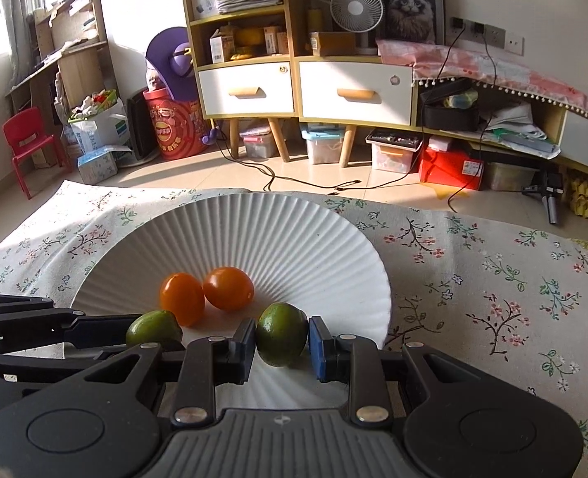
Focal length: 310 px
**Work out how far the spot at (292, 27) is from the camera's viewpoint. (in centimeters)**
79.0

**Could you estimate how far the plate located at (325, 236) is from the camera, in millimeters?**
212

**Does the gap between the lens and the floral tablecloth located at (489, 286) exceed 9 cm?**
yes

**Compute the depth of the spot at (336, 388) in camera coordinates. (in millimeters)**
123

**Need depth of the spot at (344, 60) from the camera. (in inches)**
31.5

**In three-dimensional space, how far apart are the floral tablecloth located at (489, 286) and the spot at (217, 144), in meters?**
1.187

